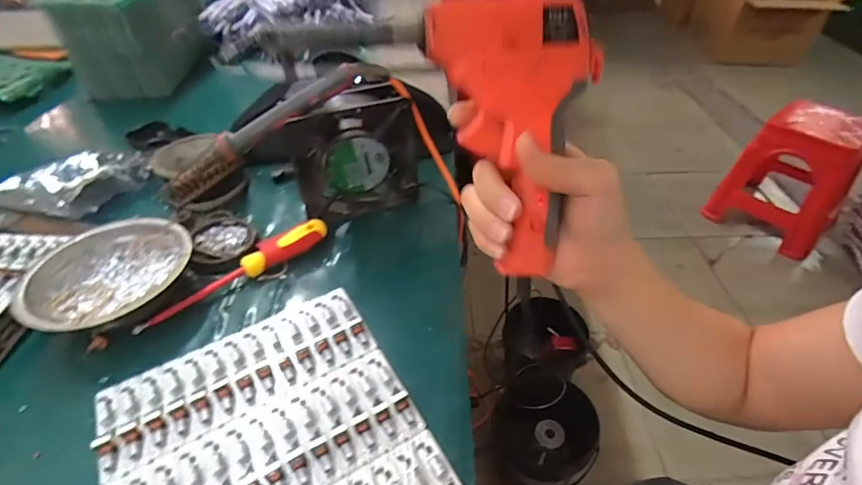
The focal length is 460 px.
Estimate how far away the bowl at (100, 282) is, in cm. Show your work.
Edges: (14, 319), (188, 232)
True size ≈ 16.9 cm
Size in the image = √((188 − 14)² + (319 − 232)²) = 195 px
Distance from the camera = focal length × true size / size in the image = 460 × 16.9 / 195 = 39.9 cm
